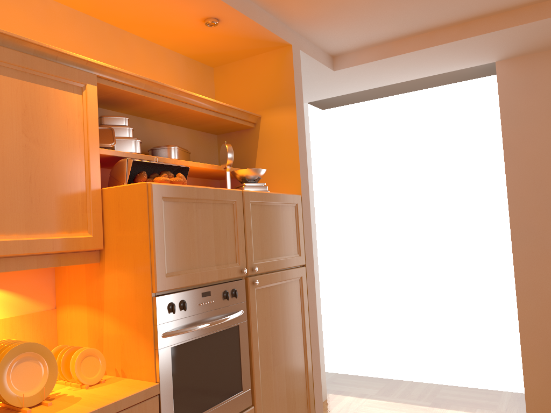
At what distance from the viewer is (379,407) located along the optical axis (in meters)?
3.92

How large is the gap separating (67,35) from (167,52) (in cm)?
67

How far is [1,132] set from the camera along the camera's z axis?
1.60 metres

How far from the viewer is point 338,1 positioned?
101 inches

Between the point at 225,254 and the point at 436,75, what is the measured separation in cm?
271

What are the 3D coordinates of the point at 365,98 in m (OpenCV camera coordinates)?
(0.84, -1.02, 4.50)

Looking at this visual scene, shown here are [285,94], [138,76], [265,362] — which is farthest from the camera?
[285,94]

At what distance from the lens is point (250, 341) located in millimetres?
2263

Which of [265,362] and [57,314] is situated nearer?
[57,314]

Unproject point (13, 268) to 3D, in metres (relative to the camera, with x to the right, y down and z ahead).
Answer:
(-0.89, 0.21, 1.62)

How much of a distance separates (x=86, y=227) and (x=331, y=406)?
294 centimetres

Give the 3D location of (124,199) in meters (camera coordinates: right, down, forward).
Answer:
(-0.59, -0.03, 1.86)

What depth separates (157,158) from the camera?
225 cm

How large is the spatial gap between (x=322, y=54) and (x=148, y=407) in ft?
8.04

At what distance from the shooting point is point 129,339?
1828mm

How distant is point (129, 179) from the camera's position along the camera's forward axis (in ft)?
6.91

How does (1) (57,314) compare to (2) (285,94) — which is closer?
(1) (57,314)

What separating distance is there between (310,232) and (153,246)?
4.18 feet

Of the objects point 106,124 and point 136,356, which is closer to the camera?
point 136,356

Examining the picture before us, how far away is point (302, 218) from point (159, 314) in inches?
48.6

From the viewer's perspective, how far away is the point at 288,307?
2.60 meters

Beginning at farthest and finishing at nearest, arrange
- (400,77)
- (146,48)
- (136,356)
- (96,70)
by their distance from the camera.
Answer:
(400,77)
(146,48)
(96,70)
(136,356)

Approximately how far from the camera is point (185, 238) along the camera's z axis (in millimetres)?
1941
